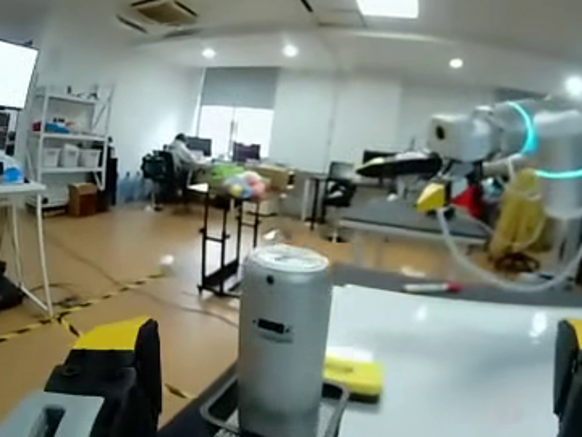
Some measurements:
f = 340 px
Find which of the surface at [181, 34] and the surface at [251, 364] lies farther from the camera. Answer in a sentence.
Given the surface at [181, 34] and the surface at [251, 364], the farther one from the lens is the surface at [181, 34].
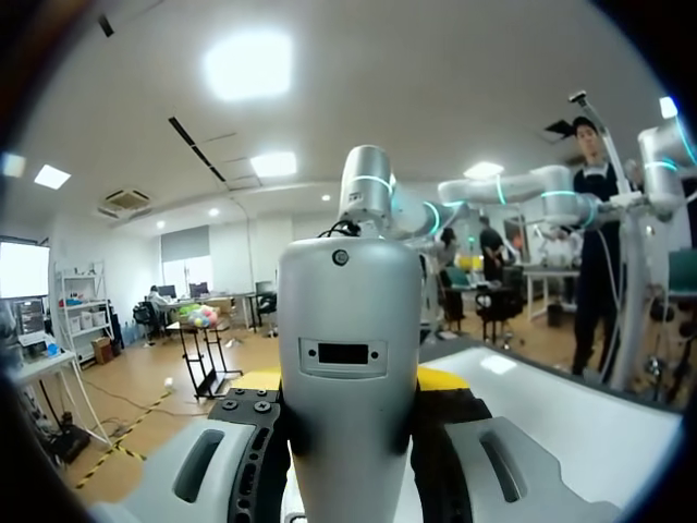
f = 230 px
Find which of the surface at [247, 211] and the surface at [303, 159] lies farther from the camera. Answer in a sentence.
Given the surface at [247, 211] and the surface at [303, 159], the farther one from the lens is the surface at [247, 211].
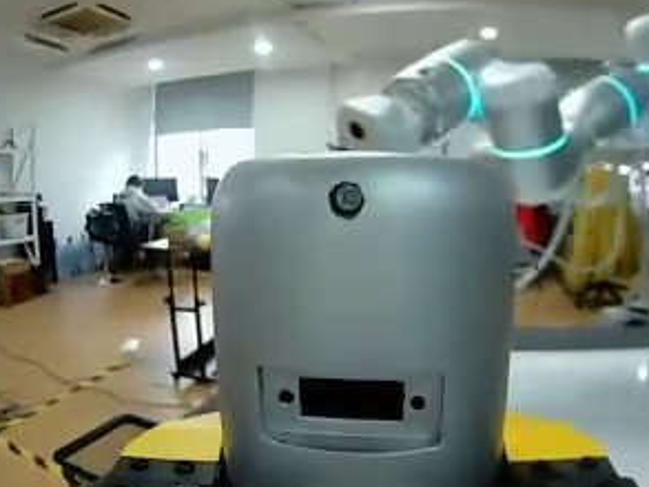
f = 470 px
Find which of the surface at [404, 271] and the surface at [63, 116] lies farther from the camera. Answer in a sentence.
Given the surface at [404, 271] and the surface at [63, 116], the farther one from the lens is the surface at [63, 116].
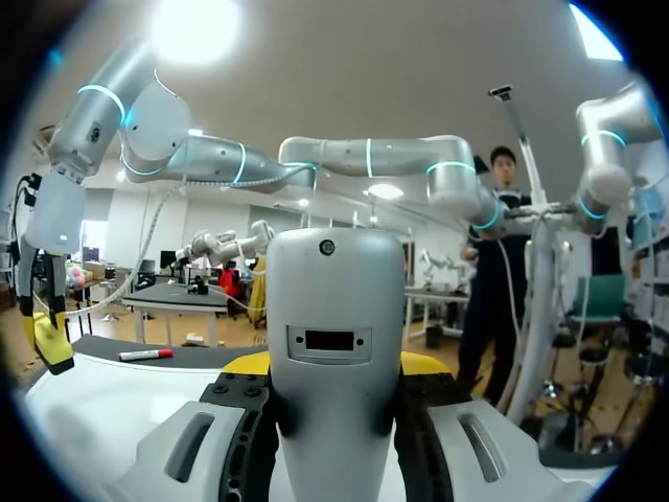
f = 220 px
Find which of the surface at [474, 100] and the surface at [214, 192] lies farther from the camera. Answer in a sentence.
Given the surface at [474, 100] and the surface at [214, 192], the farther one from the lens is the surface at [214, 192].
